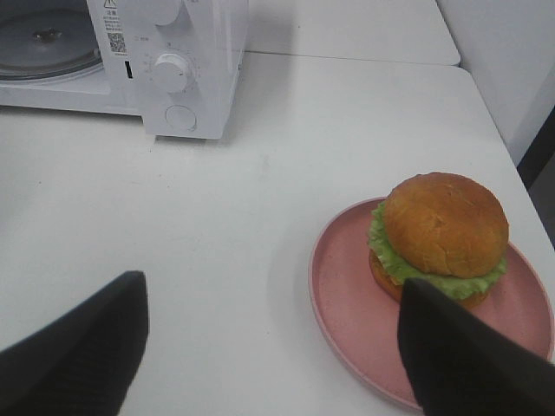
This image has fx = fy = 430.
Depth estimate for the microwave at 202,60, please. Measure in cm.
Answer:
44.0
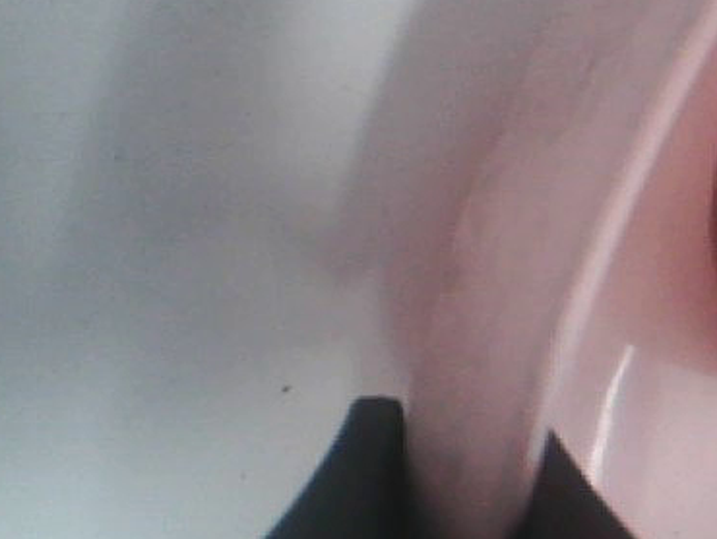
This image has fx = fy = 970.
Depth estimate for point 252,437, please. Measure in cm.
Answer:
14.3
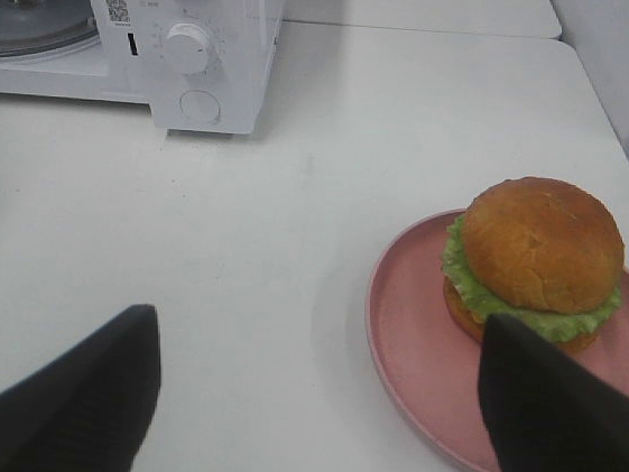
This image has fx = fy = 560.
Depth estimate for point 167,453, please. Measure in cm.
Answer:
34.3
